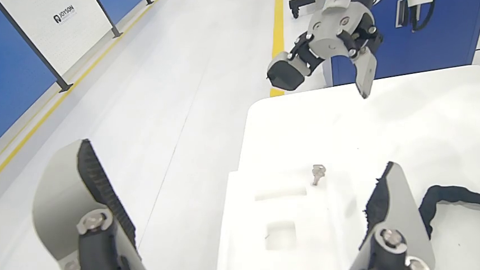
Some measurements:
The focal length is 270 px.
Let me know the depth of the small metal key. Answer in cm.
48.5

